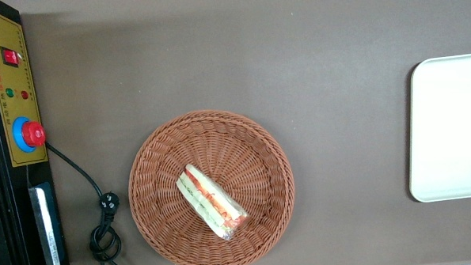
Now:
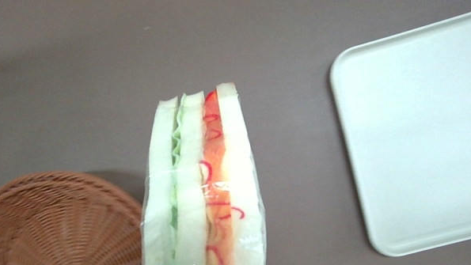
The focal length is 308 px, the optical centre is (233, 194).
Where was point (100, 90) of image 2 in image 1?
[248, 54]
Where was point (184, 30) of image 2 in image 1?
[318, 21]
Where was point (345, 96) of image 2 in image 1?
[417, 91]
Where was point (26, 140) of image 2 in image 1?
[185, 82]
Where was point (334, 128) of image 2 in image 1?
[404, 112]
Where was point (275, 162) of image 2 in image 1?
[360, 128]
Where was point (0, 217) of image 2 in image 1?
[170, 137]
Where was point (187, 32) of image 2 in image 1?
[320, 23]
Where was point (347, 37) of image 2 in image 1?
[429, 49]
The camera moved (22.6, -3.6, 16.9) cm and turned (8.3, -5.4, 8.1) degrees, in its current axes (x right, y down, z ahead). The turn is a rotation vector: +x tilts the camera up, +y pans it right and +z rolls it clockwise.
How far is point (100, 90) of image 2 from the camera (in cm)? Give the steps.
In image 1: (248, 54)
Lens distortion: small
With the camera's turn undone = (248, 54) rotated by (-8.3, 5.4, -8.1) degrees = (260, 101)
Disparity in x = 260 - 100 = 160 px
Pixels from centre = 260 - 233 = 27 px
Depth = (focal length × move right - pixels from centre × move ahead) / disparity = (308 × 22.6 - 27 × 16.9) / 160 = (6960.8 - 456.3) / 160 = 6504.5 / 160 = 40.7 cm
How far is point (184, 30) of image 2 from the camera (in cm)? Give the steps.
In image 1: (318, 21)
Lens distortion: small
With the camera's turn undone = (318, 21) rotated by (-8.3, 5.4, -8.1) degrees = (322, 60)
Disparity in x = 322 - 184 = 138 px
Pixels from centre = 322 - 233 = 89 px
Depth = (focal length × move right - pixels from centre × move ahead) / disparity = (308 × 22.6 - 89 × 16.9) / 138 = (6960.8 - 1504.1) / 138 = 5456.7 / 138 = 39.5 cm
